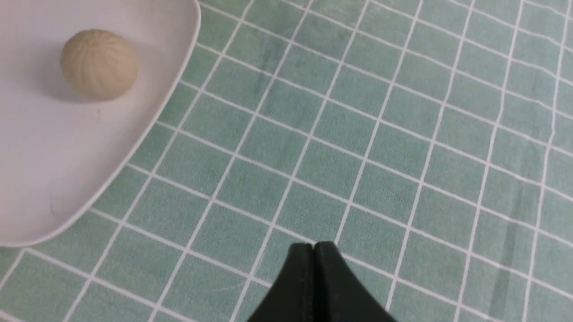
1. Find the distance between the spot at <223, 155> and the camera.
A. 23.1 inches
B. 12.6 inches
B
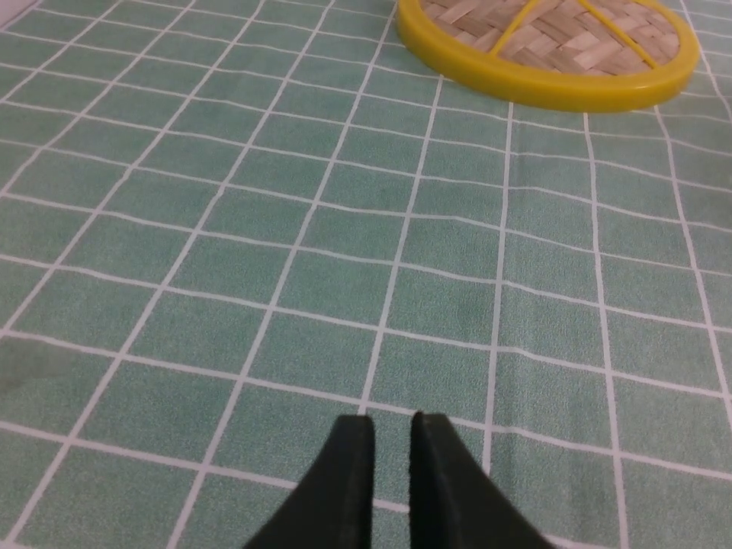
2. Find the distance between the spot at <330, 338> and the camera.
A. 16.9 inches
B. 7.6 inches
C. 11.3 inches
C
